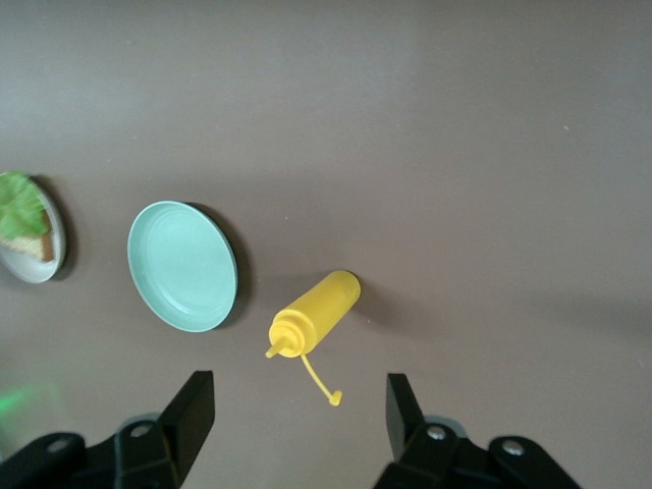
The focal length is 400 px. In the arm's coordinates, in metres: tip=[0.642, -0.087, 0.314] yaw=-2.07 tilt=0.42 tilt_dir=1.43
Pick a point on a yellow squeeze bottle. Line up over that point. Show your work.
Yellow squeeze bottle: pixel (302, 325)
Spot straight below the gripper: (422, 232)
Gap right in the image ≈ -0.085 m
Gap up in the image ≈ -0.065 m
Image right, in the arm's axes = (cos(yaw), sin(yaw)) = (cos(-2.07), sin(-2.07)) = (-0.479, -0.878)
Image up, in the arm's axes = (-sin(yaw), cos(yaw)) = (0.878, -0.479)
Move = gap right × image right + gap up × image up = -0.085 × (-0.479, -0.878) + (-0.065) × (0.878, -0.479) = (-0.016, 0.106) m
Goal = tip + move = (0.642, -0.087) + (-0.016, 0.106) = (0.626, 0.019) m
Length of the move = √((-0.016)² + 0.106²) = 0.107 m
Already lined up (within 0.02 m)? 0.107 ≥ 0.02, so no
